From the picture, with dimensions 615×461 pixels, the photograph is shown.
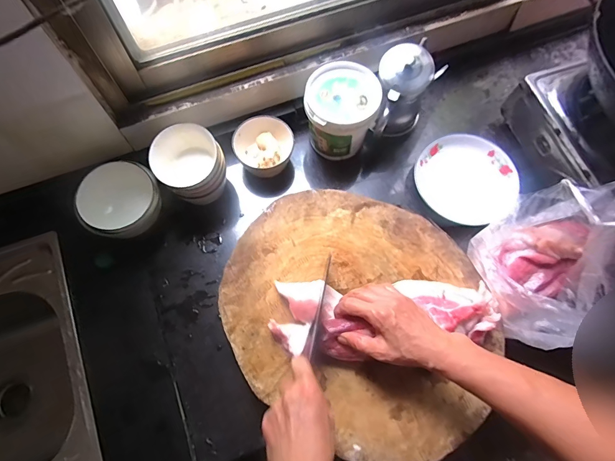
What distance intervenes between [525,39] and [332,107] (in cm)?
48.5

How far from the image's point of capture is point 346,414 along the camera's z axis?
465 millimetres

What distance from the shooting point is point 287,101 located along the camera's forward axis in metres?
0.665

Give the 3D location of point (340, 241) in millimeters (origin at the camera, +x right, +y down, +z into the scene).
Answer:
(51, 18, 555)

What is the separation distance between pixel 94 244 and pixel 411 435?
586 mm

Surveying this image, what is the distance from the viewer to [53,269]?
23.63 inches

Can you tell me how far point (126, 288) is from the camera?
602 millimetres

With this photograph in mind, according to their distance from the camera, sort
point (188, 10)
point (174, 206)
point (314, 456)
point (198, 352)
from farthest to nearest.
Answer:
1. point (188, 10)
2. point (174, 206)
3. point (198, 352)
4. point (314, 456)

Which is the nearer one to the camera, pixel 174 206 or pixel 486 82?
pixel 174 206

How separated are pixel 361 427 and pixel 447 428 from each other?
11.6 cm

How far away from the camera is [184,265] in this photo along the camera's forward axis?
1.988ft

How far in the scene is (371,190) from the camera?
1087mm

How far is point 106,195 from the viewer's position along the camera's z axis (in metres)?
0.610

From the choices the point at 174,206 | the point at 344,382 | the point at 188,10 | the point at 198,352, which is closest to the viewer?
the point at 344,382

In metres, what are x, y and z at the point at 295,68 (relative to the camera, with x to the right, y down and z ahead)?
(-0.023, -0.284, 0.629)

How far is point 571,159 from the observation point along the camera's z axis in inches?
23.76

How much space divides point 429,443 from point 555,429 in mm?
174

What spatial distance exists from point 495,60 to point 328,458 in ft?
2.739

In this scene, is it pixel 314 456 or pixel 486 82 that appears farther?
pixel 486 82

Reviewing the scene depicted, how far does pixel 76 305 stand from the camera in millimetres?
583

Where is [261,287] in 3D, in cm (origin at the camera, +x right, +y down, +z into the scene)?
(-7.1, 8.8, 52.7)

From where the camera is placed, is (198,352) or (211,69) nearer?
(198,352)

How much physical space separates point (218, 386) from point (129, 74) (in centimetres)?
50.9
